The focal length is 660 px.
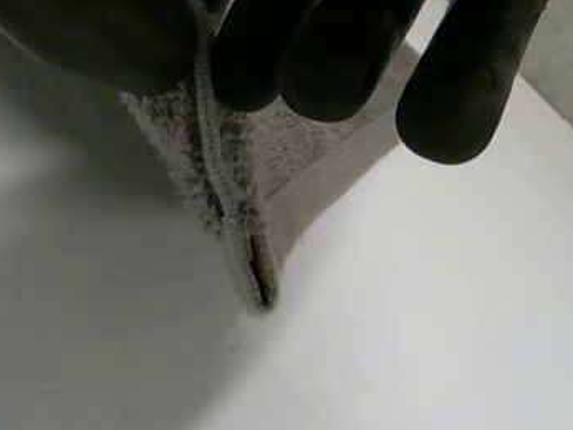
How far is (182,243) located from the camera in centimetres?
21.8

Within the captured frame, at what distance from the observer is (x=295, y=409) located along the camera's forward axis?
0.691 ft

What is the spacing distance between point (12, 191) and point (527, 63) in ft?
1.95

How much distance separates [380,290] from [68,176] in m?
0.14

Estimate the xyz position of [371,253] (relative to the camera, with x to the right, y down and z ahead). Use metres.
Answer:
(0.036, 0.016, 0.285)

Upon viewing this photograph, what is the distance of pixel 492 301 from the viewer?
32.3cm

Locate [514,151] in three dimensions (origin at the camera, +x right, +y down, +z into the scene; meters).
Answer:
(0.169, -0.048, 0.495)

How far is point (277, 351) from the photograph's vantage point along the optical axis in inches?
8.62

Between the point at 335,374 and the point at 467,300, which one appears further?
the point at 467,300

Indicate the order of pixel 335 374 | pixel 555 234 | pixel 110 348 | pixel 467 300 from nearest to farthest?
pixel 110 348, pixel 335 374, pixel 467 300, pixel 555 234

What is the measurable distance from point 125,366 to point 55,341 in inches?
0.81

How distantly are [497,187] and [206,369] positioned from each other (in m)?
0.28

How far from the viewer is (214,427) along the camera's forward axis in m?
0.19

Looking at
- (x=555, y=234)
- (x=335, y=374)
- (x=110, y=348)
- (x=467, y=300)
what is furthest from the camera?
(x=555, y=234)

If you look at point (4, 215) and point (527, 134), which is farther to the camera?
point (527, 134)

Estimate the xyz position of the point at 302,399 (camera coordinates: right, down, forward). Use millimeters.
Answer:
(5, 59, 214)

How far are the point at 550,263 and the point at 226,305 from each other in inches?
9.92

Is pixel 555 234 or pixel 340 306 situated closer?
pixel 340 306

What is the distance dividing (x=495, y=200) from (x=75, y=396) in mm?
303

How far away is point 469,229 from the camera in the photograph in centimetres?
35.5

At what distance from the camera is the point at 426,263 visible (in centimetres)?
30.7

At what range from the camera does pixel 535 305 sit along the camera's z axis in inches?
13.85

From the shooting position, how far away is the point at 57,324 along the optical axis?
0.572 feet
